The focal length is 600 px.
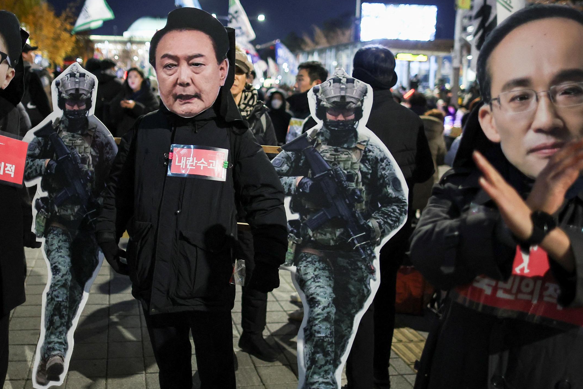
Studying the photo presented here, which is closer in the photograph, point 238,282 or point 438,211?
point 438,211

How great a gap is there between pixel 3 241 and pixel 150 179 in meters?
0.97

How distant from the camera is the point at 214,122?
121 inches

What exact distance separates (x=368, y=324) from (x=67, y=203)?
77.7 inches

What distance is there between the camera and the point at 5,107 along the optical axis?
11.1 ft

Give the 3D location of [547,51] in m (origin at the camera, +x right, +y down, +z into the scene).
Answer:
(0.70, -0.39, 1.68)

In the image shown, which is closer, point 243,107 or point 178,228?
point 178,228

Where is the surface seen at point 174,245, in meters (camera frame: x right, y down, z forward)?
(-0.57, 0.25, 2.88)

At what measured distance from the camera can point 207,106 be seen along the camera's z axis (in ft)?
10.0

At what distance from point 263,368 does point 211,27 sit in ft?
8.24

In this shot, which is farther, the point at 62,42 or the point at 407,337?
the point at 62,42

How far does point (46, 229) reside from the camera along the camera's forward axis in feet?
12.1

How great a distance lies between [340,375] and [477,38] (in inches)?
174

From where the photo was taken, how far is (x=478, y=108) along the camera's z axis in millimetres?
1839

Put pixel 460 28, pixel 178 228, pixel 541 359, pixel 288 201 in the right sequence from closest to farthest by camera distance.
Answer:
pixel 541 359, pixel 178 228, pixel 288 201, pixel 460 28

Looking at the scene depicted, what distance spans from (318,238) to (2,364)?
196 cm

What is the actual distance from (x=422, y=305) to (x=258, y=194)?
305 centimetres

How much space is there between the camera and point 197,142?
2.98 meters

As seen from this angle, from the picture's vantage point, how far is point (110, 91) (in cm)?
614

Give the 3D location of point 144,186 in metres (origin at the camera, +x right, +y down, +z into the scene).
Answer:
(-0.75, -0.04, 2.98)

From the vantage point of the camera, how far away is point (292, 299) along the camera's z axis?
591cm

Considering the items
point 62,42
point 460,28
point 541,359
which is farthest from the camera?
point 62,42

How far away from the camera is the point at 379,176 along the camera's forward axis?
3302 mm
